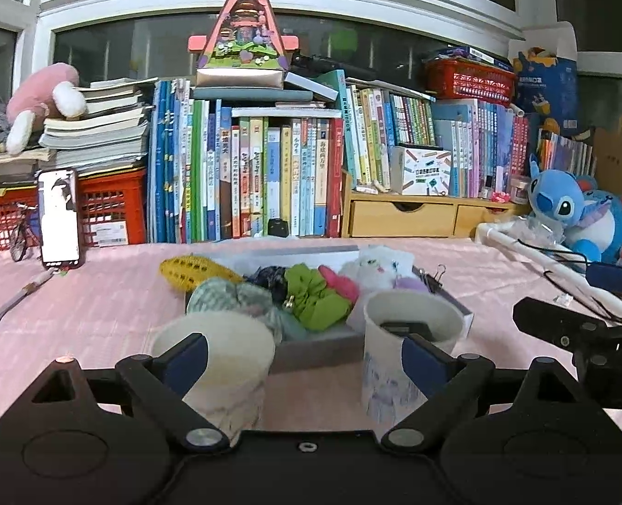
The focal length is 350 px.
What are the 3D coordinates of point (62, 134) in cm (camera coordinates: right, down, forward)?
(-42.2, -20.2, 44.9)

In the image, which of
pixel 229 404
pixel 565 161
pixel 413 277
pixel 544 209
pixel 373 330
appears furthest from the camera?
pixel 565 161

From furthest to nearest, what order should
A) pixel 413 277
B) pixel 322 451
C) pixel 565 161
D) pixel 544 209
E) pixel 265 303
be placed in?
pixel 565 161 > pixel 544 209 > pixel 413 277 > pixel 265 303 > pixel 322 451

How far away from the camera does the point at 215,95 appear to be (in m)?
0.549

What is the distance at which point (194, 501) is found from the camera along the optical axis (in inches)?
1.64

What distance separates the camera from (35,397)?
0.201ft

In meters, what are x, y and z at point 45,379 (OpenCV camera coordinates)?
(-0.073, 0.035, 0.069)

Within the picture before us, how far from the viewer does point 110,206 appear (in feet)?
1.721

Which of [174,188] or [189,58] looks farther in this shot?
[189,58]

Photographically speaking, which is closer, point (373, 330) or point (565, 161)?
point (373, 330)

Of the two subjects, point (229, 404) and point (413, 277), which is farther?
point (413, 277)

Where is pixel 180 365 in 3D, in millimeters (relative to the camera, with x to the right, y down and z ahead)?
(-46, 40, 112)

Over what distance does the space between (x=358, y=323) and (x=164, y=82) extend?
0.491m

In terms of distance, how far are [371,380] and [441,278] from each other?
0.318 metres

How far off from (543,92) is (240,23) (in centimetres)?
74.2

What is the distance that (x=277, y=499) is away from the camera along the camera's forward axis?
44mm

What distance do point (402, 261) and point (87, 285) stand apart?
441 mm

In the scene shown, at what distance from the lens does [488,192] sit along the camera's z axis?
2.357ft

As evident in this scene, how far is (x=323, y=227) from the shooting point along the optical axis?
698 mm

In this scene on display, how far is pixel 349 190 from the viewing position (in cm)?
64.6

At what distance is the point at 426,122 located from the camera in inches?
27.55

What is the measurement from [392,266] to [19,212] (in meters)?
0.645

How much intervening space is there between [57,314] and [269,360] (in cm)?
33.0
